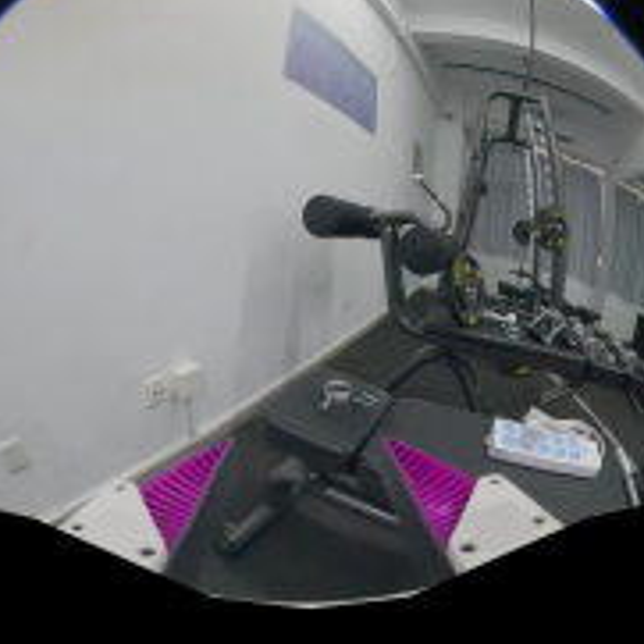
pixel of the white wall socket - 169,386
